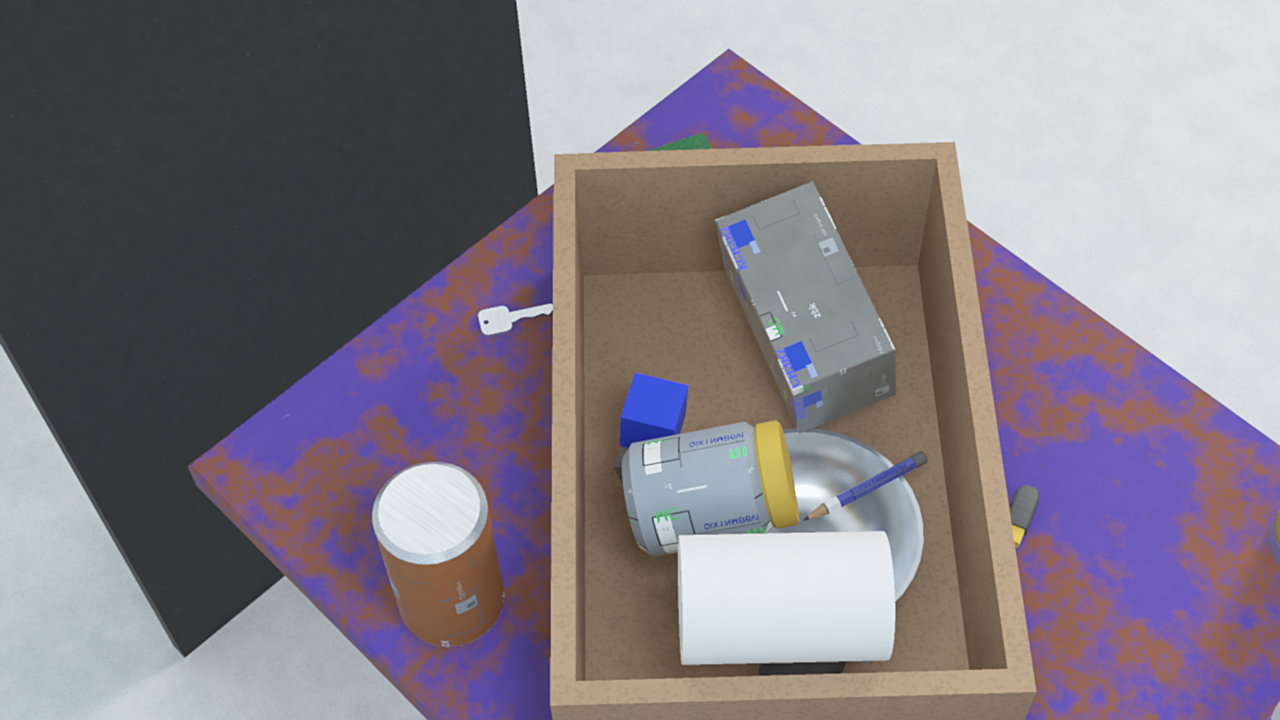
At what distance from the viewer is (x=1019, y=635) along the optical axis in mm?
998

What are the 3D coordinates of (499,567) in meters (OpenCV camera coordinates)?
(-0.086, 0.127, 1.120)

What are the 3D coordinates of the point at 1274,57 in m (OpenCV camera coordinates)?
(0.809, -0.386, 2.338)

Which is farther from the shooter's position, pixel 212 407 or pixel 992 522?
pixel 212 407

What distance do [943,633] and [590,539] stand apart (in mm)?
228

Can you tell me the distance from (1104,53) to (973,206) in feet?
1.015

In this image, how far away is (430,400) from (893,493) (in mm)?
315

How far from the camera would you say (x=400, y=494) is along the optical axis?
1053 millimetres

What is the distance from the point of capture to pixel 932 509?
1.174m

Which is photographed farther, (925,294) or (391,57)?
(391,57)

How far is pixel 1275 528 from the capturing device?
1145 millimetres

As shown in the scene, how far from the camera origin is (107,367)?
1.530 m

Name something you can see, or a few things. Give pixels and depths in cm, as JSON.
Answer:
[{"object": "pencil", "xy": [869, 485], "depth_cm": 113.3}, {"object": "jar", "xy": [709, 485], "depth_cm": 105.0}]

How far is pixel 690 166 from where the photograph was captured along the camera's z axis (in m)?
1.182

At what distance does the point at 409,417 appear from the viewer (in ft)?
4.015

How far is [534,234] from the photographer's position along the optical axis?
4.279 ft

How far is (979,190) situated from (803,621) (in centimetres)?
135.7

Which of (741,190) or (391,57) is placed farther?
(391,57)
